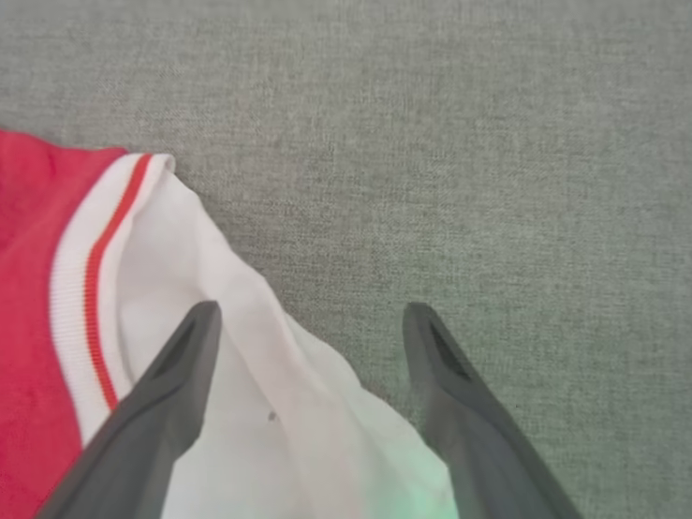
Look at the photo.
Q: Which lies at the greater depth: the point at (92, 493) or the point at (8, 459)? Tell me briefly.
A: The point at (8, 459) is farther.
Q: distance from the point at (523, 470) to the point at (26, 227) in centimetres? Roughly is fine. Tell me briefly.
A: Around 13 cm, point to point.
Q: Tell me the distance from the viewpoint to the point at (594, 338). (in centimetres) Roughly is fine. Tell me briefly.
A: That's 14 cm.
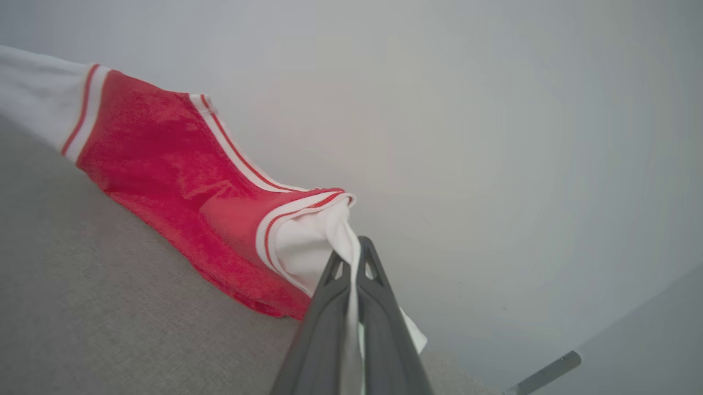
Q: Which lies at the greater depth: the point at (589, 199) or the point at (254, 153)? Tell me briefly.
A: The point at (254, 153) is farther.
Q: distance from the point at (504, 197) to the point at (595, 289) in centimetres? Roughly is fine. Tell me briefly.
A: Around 16 cm, point to point.
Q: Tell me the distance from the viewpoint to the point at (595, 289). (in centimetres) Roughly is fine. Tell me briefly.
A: That's 31 cm.
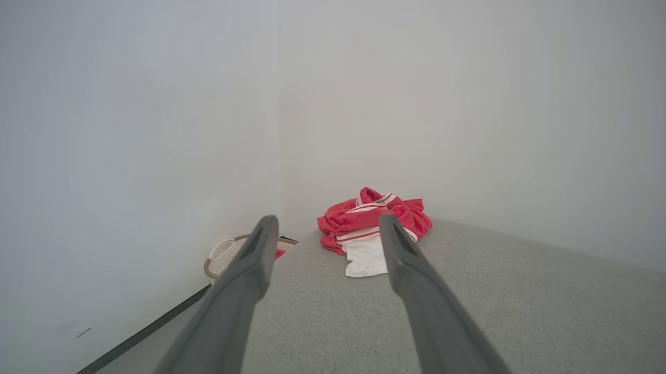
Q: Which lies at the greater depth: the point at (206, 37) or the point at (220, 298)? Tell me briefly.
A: The point at (206, 37) is farther.
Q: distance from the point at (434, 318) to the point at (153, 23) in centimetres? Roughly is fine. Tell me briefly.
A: Around 73 cm, point to point.
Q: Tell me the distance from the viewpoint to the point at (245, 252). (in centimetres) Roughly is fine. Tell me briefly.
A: That's 8 cm.
